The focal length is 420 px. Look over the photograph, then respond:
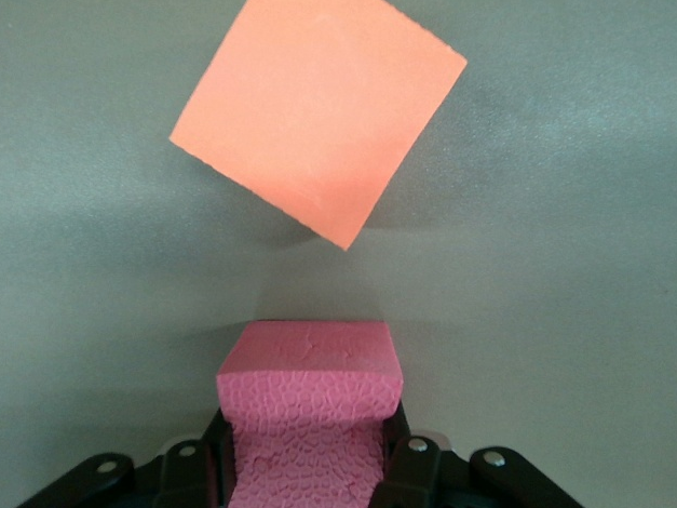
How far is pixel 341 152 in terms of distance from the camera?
115 mm

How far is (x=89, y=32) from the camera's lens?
0.169 m

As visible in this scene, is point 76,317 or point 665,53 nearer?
point 665,53

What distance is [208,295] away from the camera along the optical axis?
0.185m

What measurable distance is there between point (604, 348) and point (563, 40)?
0.427 ft

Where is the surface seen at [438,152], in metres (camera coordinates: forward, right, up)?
(0.172, 0.041, 0.042)

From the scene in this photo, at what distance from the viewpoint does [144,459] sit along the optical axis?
0.201 meters

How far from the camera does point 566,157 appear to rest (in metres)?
0.169

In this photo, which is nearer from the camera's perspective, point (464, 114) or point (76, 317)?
point (464, 114)

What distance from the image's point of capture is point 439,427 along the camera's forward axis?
0.629 feet

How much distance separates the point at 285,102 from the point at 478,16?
9.9 centimetres

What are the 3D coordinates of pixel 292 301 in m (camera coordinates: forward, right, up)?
(0.184, -0.020, -0.021)

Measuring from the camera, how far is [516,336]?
7.19 inches

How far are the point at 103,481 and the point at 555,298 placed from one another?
0.174 m

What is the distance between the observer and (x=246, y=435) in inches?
5.16

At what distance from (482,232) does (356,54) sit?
9.7cm

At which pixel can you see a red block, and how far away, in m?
(311, 412), 0.131 m

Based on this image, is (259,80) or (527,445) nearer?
(259,80)
